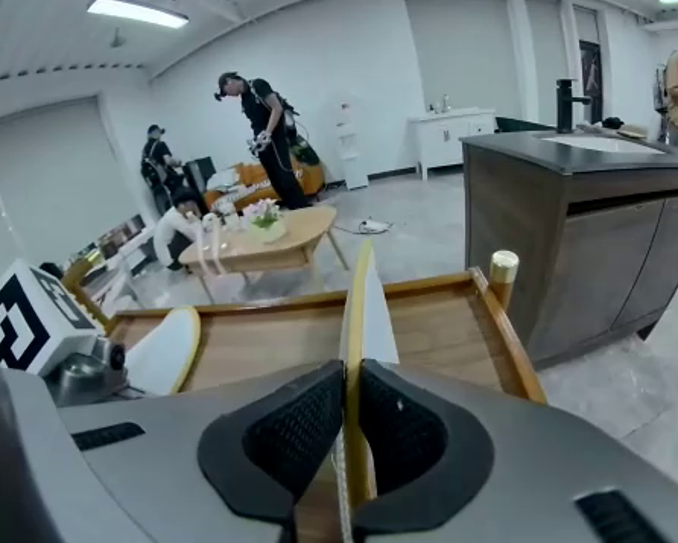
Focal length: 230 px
Prompt: What's the camera's distance to the counter at (263, 335)?
Response: 0.26 metres

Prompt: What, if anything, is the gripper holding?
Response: It is holding a thin, flat white object with a yellow edge, which looks like a slipper.

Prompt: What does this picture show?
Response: A gripper holds a thin white item with a yellow edge over a wooden tray, in a white-walled room with people around a low wooden table and a dark cabinet with a black faucet on the right.

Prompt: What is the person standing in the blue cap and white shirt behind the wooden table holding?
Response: The standing person's cap and shirt are black, and they're holding a device.

Prompt: Judging by depth only, is the spot at (166, 352) nearer to the viewer than point (323, 265)? (yes/no)
Response: Yes

